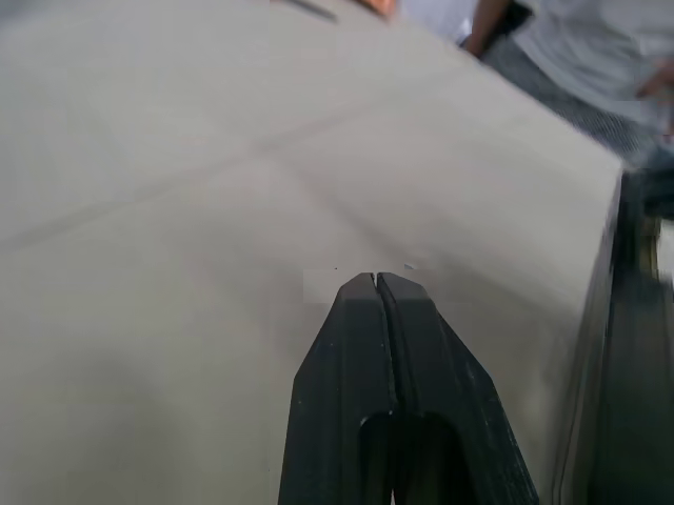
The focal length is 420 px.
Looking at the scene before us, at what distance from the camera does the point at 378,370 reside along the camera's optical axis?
0.202 ft

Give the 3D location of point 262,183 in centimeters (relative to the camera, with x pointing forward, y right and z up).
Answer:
(22.1, -3.9, 3.8)

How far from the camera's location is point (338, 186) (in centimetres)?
24.8

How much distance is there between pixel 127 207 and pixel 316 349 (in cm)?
13.9

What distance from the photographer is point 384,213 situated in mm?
248

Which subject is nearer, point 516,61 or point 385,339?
point 385,339

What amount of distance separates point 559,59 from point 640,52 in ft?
0.499

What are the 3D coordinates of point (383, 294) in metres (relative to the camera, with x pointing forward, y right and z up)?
(0.079, 0.009, -0.007)

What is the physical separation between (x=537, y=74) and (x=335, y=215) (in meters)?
0.908

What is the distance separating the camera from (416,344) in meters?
0.066

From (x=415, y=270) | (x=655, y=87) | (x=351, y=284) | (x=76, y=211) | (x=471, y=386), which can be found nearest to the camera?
(x=471, y=386)

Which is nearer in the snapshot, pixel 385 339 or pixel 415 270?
pixel 385 339

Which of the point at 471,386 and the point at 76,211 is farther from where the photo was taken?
the point at 76,211

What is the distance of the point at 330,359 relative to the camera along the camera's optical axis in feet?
0.214

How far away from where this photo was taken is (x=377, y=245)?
22.5 cm

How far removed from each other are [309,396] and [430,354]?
2.0 cm

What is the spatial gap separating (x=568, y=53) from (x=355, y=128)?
85.2 centimetres

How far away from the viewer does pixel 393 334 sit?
0.068 meters

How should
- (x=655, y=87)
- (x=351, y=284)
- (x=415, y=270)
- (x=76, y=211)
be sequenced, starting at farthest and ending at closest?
(x=655, y=87) > (x=415, y=270) > (x=76, y=211) > (x=351, y=284)

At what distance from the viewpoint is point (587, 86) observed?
0.900m

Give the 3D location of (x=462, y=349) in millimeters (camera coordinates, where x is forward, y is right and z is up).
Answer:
(68, 21, -16)

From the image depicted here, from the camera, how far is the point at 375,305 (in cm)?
7.5

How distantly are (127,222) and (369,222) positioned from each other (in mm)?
123
